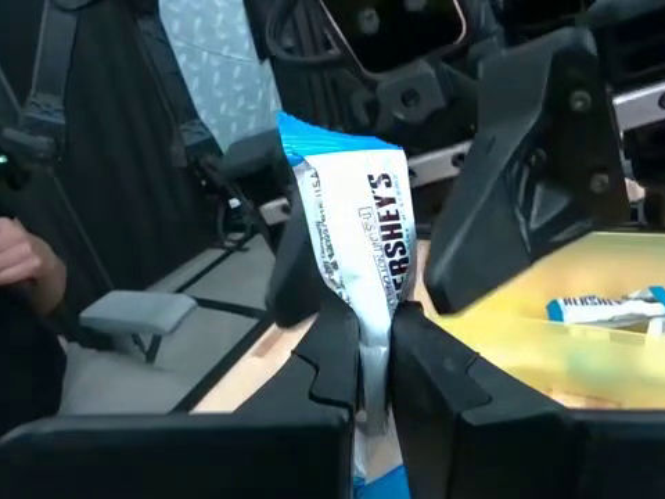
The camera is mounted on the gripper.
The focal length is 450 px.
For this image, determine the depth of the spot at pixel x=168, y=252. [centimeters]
Around 269.5 centimetres
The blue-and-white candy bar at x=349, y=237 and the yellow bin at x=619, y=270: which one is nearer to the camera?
The blue-and-white candy bar
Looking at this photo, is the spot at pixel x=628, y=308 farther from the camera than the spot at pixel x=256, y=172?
Yes
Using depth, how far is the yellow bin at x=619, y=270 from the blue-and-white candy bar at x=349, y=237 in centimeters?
Around 36.9 centimetres
